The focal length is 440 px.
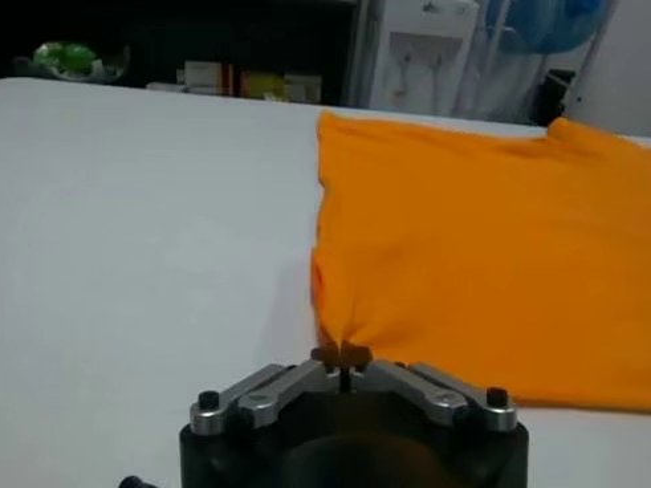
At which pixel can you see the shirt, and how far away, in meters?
(512,251), 0.367 meters

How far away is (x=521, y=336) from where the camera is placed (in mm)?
284

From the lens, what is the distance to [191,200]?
385 millimetres

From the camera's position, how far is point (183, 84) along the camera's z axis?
162.9cm

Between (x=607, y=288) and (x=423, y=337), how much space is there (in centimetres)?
17.2

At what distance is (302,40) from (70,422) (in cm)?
170.3

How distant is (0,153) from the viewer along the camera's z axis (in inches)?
16.51

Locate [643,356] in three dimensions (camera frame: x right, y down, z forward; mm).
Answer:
(202, 71, 280)

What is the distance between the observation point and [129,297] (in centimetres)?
27.8

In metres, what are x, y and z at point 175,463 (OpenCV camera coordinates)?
(-0.069, 0.100, 0.195)

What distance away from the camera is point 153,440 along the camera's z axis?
0.665ft

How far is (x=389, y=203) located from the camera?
0.412m

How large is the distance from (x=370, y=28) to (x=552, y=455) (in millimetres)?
1490

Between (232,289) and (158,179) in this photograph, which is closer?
(232,289)

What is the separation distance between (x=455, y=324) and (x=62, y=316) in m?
0.246

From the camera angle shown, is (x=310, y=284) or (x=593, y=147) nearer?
(x=310, y=284)

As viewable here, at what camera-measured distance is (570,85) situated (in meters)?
1.555
